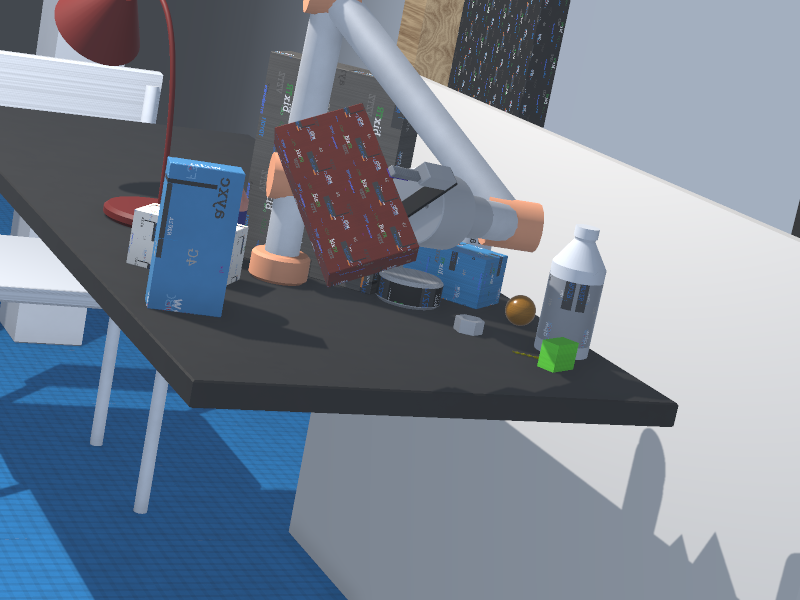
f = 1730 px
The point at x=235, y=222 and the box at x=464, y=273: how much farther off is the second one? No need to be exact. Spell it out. Thirty-one centimetres
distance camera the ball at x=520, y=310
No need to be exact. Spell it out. Two hundred twenty-one centimetres
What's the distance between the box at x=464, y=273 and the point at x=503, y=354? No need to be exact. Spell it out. Twenty-three centimetres
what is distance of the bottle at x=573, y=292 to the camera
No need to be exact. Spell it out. Two hundred ten centimetres
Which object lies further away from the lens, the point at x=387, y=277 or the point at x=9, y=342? The point at x=9, y=342
